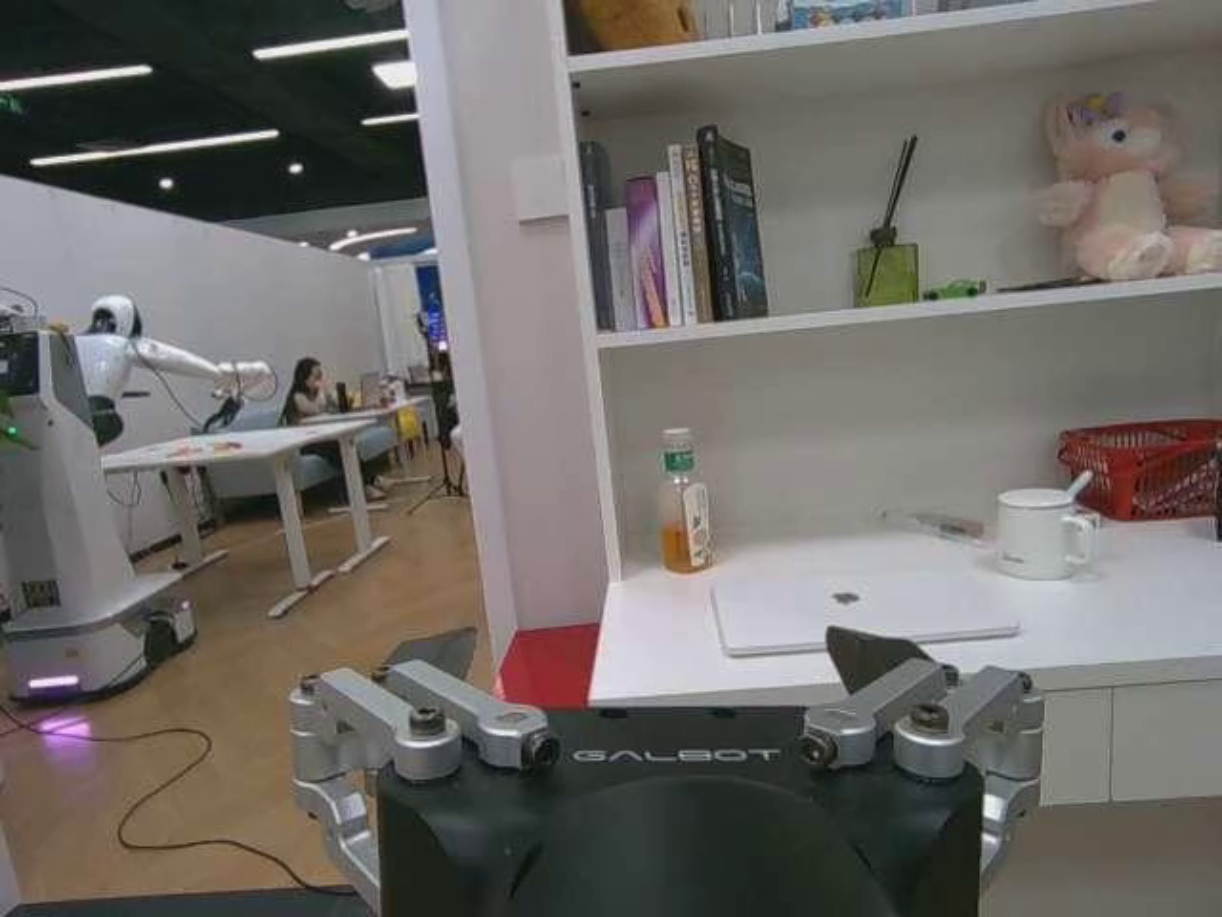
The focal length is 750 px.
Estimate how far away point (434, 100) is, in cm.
111.9
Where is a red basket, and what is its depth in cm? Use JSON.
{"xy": [1156, 469], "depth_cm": 103.6}
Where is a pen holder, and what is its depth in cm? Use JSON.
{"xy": [898, 276], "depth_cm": 113.3}
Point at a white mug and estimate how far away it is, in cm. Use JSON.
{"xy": [1045, 543], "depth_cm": 88.2}
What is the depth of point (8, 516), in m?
2.48
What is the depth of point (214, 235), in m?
4.90
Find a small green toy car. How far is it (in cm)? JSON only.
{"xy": [961, 287], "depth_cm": 95.4}
